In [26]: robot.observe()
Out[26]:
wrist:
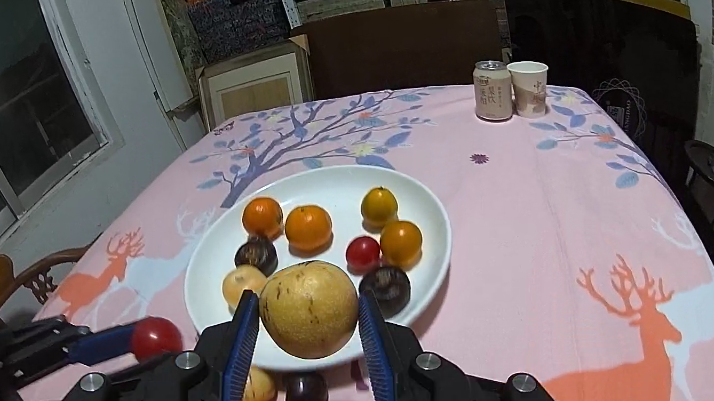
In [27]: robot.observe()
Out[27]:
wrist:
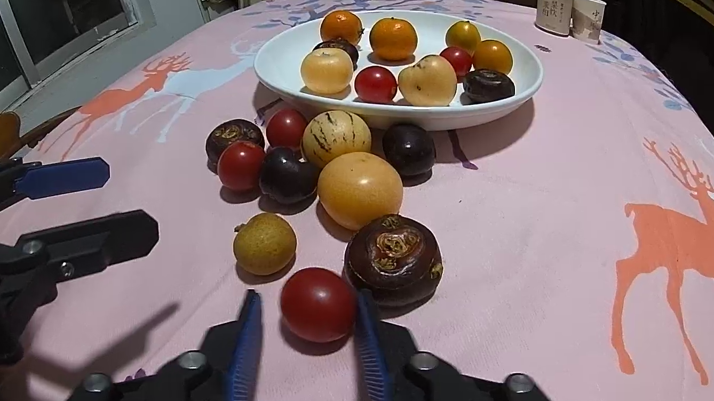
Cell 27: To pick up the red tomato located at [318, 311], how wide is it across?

about 28 mm

